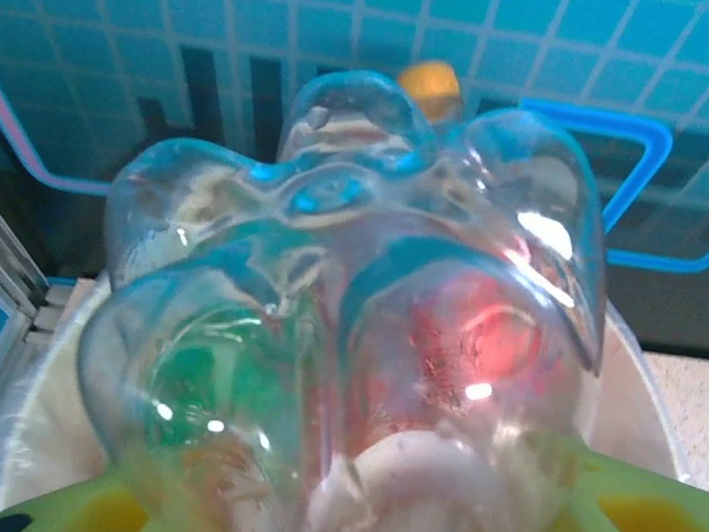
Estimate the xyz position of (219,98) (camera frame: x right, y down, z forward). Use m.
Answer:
(-0.091, -0.114, 0.353)

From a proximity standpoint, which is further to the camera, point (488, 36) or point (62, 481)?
point (488, 36)

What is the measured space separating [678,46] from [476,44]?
118 millimetres

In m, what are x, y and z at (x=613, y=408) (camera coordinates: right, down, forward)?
(0.124, 0.068, 0.237)

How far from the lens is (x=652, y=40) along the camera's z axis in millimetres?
292

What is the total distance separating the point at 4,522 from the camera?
6.3 cm

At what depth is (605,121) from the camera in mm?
340

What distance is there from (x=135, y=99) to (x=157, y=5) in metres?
0.077

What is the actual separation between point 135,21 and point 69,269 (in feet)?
1.080

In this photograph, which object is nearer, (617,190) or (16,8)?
(16,8)

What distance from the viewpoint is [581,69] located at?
0.311 metres

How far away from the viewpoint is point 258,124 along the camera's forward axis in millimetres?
369

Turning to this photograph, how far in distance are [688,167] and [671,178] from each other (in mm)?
13

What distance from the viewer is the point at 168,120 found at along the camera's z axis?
37.3cm

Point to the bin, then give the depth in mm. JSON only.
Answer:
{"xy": [647, 397], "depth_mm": 220}

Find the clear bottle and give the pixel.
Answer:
(349, 357)

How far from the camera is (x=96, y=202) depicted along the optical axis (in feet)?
1.495

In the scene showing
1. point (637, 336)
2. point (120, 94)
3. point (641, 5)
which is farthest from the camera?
point (637, 336)

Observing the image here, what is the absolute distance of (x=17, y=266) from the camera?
52.4 cm
